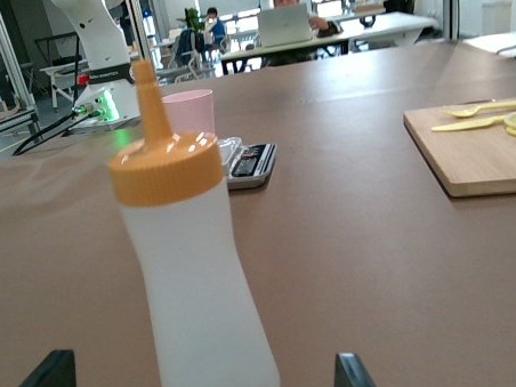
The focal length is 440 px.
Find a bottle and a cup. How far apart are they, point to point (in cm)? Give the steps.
Bottle: at (194, 290), depth ≈ 18.0 cm
Cup: at (188, 110), depth ≈ 58.6 cm
Offset in the image plane ≈ 16.4 cm
Depth offset = 58.6 − 18.0 = 40.6 cm
Distance = √(offset in the image plane² + depth offset²) = √(16.4² + 40.6²) = 43.8 cm
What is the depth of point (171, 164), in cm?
15.9
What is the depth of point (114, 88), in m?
1.149
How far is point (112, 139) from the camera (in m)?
1.008
